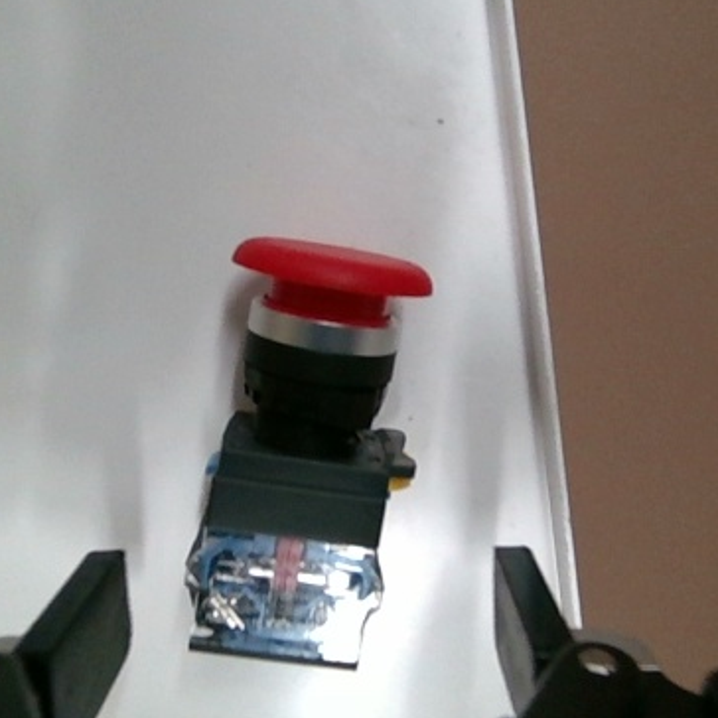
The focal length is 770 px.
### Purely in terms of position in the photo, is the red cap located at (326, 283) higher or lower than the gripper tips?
higher

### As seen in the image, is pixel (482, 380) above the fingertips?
yes

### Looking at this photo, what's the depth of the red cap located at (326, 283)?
14.3 centimeters

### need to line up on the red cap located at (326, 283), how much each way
right: 0.5 centimeters, then up: 6.4 centimeters

